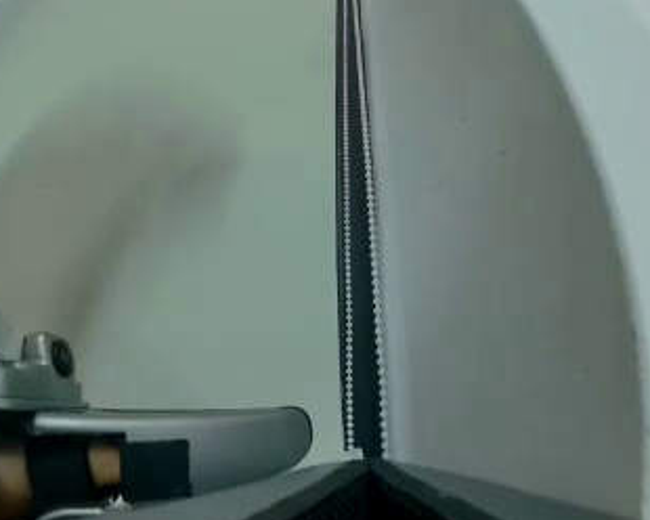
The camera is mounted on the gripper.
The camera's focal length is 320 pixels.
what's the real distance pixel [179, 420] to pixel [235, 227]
186 millimeters.
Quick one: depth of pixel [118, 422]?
82 millimeters.
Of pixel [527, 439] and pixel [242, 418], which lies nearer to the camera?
Pixel [527, 439].
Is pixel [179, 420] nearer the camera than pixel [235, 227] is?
Yes.
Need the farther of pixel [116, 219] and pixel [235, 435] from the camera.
Pixel [116, 219].
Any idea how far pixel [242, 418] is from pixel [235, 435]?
6 millimeters.
